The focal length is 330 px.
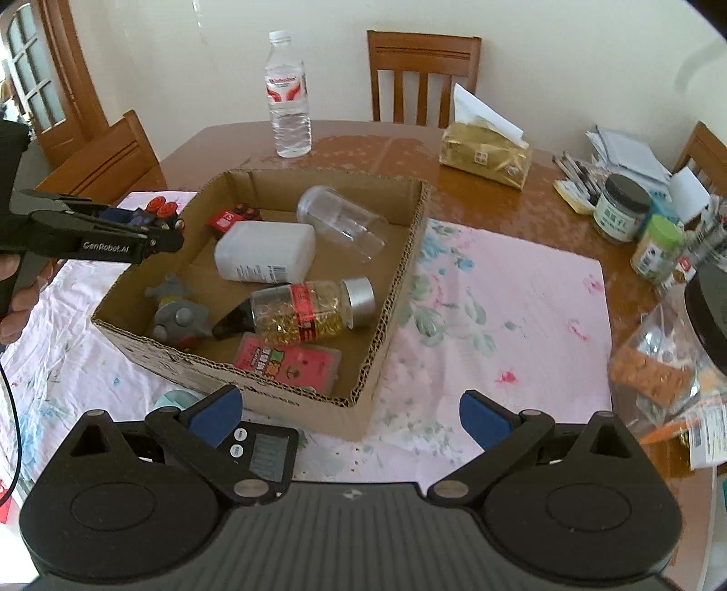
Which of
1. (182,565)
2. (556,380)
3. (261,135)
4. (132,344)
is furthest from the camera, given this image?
(261,135)

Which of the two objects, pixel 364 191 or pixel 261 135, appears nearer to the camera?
pixel 364 191

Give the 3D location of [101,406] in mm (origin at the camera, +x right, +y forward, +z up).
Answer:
(-260, 269, -98)

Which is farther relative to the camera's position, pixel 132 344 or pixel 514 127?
pixel 514 127

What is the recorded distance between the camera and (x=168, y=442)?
0.068 meters

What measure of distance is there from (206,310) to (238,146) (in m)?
0.449

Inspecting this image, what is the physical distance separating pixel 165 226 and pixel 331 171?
18.6 cm

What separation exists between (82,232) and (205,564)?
0.639 feet

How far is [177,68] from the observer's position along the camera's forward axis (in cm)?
113.1

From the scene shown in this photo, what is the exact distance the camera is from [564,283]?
31.7 centimetres

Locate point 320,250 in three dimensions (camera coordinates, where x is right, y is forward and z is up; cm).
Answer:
(-3.4, 35.7, 6.6)

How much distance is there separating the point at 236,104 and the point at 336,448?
5.074 ft

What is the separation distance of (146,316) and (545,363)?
392 millimetres

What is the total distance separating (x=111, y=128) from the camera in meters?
0.499

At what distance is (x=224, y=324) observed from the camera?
0.941ft

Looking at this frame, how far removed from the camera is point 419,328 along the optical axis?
11.84 inches

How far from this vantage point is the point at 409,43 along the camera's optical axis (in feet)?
2.824

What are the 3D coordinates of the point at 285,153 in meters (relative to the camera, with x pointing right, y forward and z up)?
(-0.113, 0.521, 0.267)

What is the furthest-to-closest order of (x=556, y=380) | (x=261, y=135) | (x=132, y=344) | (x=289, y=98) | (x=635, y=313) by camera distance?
(x=261, y=135) → (x=289, y=98) → (x=635, y=313) → (x=556, y=380) → (x=132, y=344)

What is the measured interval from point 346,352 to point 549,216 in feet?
1.118

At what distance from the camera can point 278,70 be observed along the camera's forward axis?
0.401 metres

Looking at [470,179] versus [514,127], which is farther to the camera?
[470,179]

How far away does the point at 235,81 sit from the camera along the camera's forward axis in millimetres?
1163
